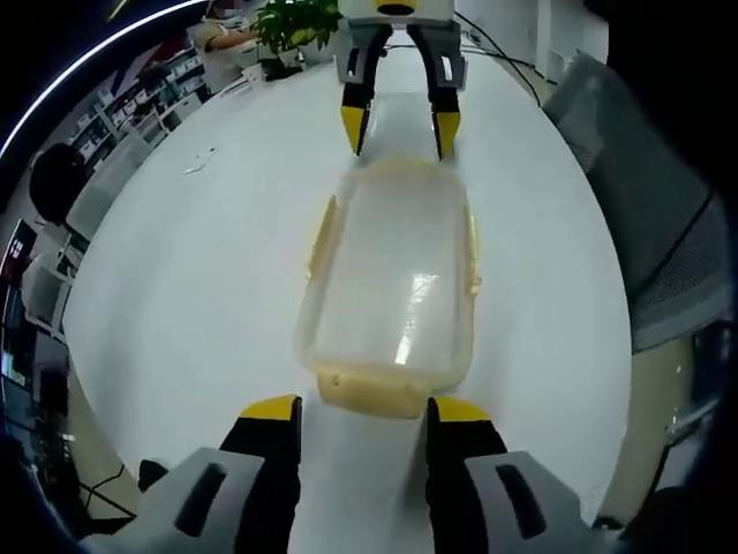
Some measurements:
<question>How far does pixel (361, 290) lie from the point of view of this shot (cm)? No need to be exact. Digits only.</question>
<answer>17</answer>
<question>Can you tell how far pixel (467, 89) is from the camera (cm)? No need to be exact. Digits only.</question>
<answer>30</answer>
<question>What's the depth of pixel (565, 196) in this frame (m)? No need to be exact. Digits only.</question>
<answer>0.18</answer>
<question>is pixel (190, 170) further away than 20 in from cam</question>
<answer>No.</answer>
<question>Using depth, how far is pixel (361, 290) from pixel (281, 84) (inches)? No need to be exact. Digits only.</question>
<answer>26</answer>
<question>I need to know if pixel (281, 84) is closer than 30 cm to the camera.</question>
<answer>No.</answer>
